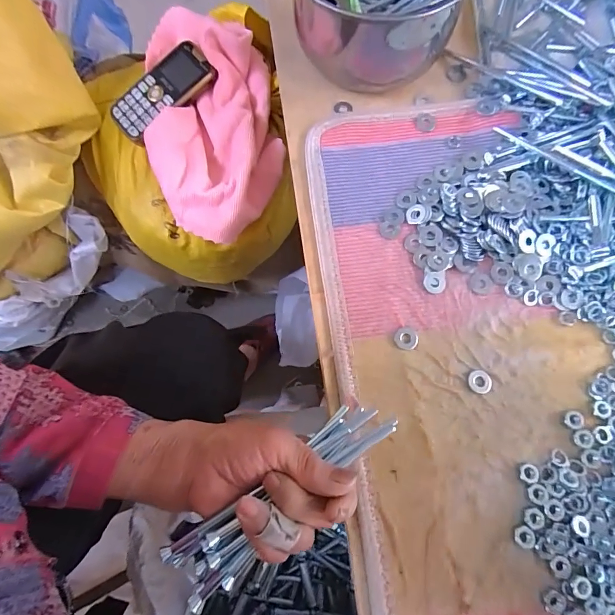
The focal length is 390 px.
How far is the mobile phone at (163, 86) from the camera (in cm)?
44.1
